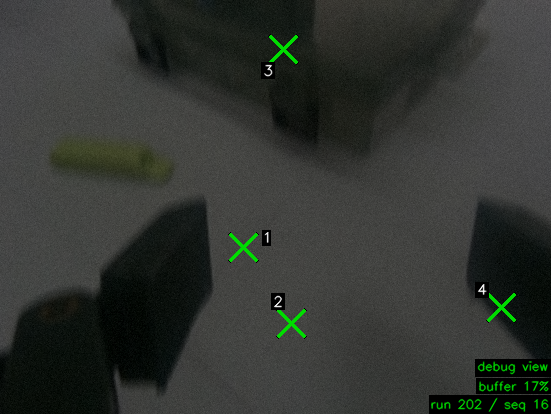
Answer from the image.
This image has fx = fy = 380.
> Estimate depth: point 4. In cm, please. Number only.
8.3
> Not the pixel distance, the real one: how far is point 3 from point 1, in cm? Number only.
9.1
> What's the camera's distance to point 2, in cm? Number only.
14.2
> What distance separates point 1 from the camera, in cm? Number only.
16.5
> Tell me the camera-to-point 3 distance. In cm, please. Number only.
17.0
